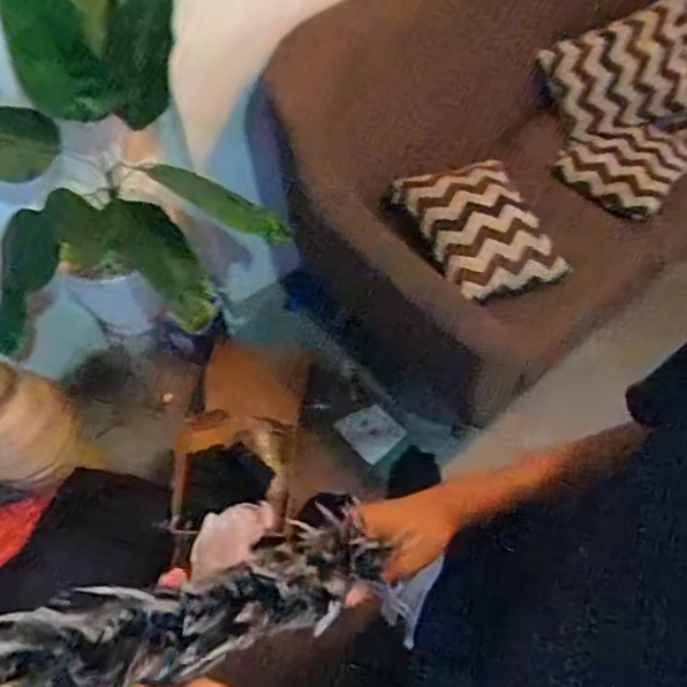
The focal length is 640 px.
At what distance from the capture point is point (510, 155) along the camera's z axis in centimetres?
177.6

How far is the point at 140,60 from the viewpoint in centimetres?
114.8

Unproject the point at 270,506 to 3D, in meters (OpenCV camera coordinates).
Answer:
(-0.167, 0.372, 1.471)

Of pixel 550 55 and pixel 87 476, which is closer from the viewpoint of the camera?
pixel 87 476

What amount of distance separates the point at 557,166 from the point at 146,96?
3.845ft

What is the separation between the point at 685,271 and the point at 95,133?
63.75 inches

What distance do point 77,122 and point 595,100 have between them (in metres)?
1.301

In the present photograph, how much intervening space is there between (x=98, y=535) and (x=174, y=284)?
642mm

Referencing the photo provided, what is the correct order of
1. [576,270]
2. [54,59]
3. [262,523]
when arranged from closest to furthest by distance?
[54,59], [262,523], [576,270]

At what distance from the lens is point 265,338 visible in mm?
2052

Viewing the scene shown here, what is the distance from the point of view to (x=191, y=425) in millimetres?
1608

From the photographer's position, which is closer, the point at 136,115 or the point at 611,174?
the point at 136,115

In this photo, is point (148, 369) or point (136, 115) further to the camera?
point (148, 369)

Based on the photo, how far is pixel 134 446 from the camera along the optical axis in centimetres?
170.7

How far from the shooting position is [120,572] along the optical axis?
4.607 ft

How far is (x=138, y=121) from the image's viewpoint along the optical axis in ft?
3.993

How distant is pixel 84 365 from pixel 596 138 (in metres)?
1.532

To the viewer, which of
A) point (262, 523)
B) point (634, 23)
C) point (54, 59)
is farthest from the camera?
point (634, 23)

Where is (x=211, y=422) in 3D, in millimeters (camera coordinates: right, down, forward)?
(-332, 199, 1620)

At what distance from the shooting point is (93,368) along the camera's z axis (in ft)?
5.791

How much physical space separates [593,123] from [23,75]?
1.406 meters

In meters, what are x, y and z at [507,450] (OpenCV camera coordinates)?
(0.476, 0.309, 1.868)

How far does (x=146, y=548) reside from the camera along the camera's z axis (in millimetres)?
1436
